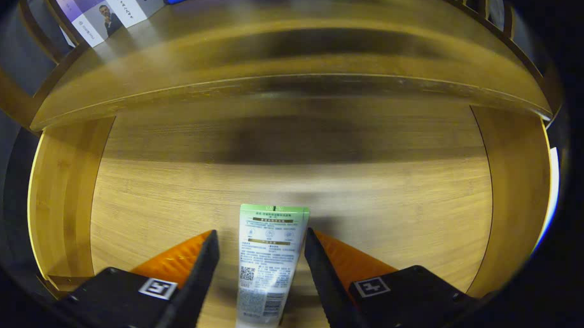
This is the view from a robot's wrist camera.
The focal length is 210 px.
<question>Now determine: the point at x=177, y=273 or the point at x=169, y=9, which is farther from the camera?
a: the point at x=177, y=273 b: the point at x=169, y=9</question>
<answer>b</answer>
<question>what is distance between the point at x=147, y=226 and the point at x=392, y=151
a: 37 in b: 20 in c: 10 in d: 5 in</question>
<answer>c</answer>
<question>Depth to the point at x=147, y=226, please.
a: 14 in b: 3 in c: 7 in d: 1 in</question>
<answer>c</answer>
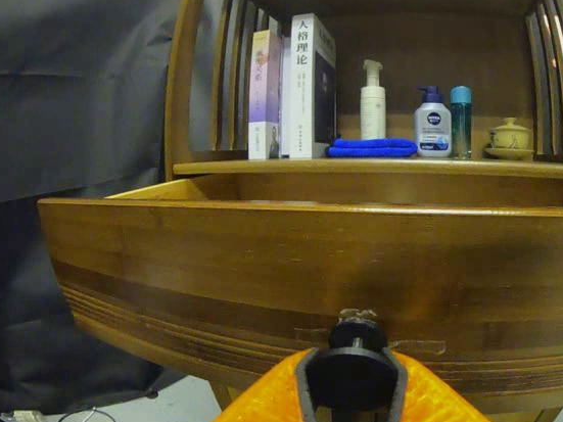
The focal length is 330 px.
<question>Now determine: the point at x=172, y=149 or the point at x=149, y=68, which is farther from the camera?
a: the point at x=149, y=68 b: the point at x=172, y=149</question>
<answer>a</answer>
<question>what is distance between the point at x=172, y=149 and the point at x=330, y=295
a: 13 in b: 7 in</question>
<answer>a</answer>
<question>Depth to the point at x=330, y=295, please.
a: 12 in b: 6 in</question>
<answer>b</answer>
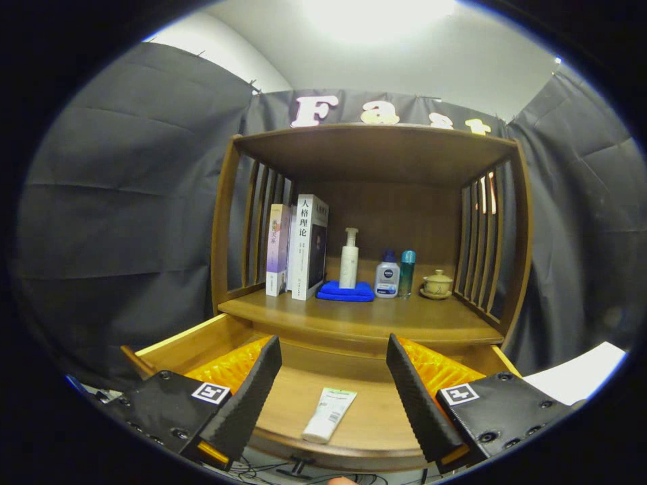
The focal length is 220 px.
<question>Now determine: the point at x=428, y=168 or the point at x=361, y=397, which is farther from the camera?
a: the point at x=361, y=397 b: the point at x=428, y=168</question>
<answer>b</answer>
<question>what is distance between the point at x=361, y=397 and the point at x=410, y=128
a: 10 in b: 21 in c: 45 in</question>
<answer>b</answer>
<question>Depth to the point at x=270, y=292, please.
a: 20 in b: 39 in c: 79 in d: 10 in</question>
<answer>a</answer>
